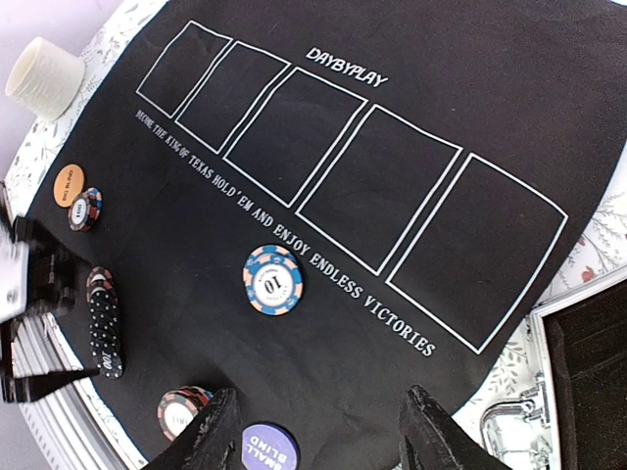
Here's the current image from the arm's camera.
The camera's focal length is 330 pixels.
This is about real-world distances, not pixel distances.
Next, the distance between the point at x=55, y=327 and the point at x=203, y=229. 233 mm
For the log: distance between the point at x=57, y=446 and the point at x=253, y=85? 462 mm
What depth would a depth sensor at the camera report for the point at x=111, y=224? 275 mm
